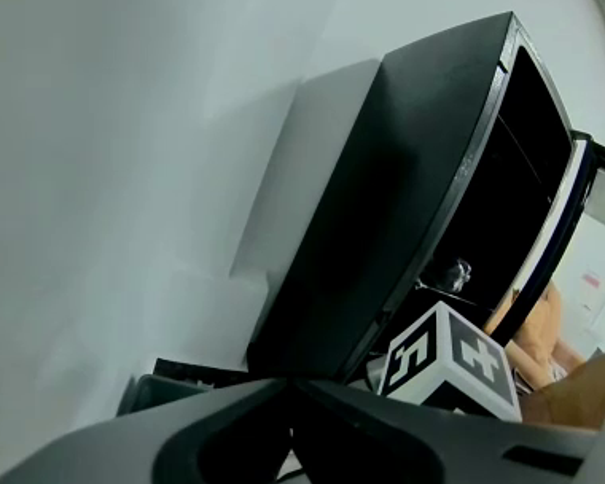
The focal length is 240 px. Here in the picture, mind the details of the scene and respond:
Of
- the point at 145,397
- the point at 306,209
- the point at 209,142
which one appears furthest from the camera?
the point at 306,209

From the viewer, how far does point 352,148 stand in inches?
21.72

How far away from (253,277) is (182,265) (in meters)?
0.184

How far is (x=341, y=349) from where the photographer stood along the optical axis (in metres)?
0.403

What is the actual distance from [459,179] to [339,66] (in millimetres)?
414

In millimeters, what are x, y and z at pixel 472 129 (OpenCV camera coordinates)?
(227, -152, 277)

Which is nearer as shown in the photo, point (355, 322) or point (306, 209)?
point (355, 322)

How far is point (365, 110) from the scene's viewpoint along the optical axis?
54.5cm

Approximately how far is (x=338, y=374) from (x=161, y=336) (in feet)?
1.520

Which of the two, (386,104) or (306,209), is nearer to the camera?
(386,104)

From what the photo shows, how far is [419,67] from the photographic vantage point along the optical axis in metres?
0.400

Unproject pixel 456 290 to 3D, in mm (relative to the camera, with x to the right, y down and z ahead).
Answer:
(273, 82, 386)

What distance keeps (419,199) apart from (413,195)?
0.053 feet

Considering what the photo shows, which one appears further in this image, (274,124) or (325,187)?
(325,187)

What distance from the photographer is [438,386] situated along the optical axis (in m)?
0.106

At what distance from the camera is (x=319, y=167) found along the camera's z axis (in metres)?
0.595

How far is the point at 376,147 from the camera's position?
470 millimetres

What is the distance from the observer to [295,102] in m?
0.517

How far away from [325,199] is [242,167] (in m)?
0.225

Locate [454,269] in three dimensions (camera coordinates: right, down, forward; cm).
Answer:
(27.0, 4.6, 39.1)

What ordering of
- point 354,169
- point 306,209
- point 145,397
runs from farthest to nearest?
point 306,209, point 354,169, point 145,397

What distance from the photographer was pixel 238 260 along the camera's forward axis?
2.037 feet

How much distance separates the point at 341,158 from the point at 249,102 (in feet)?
0.854
